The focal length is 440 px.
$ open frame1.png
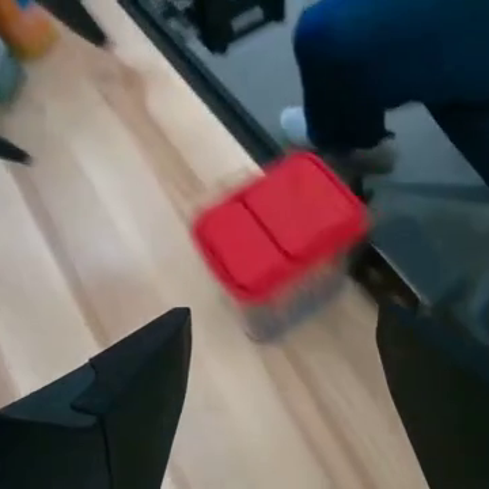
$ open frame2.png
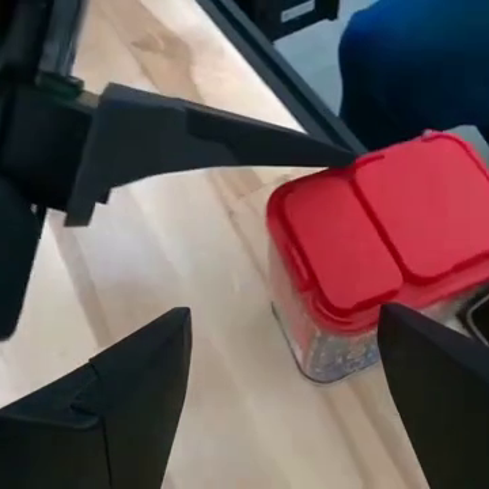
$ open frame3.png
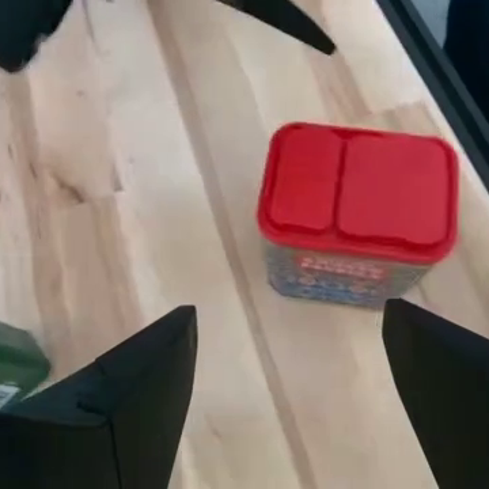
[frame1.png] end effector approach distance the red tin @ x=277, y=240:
69 mm
